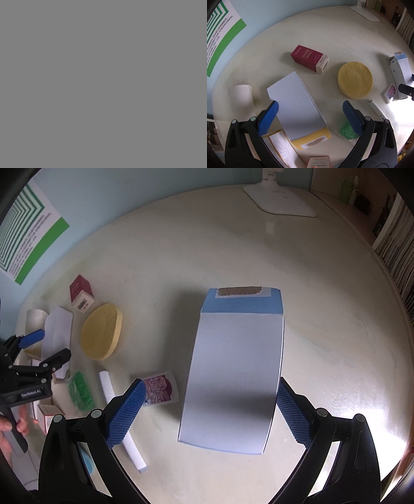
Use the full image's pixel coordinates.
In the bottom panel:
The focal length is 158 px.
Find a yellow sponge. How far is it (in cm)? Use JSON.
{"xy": [101, 331], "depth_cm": 16.4}
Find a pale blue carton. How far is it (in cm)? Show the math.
Location: (232, 374)
Edges: (191, 360), (280, 375)
Size in the image = √((280 - 191)² + (375 - 360)²) = 90 px
Physical size ≈ 5.8 cm
Depth = focal length · physical size / size in the image = 158 · 5.8 / 90 = 10.2 cm
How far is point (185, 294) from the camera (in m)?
0.168
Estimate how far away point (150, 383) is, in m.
0.141
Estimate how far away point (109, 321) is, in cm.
16.5
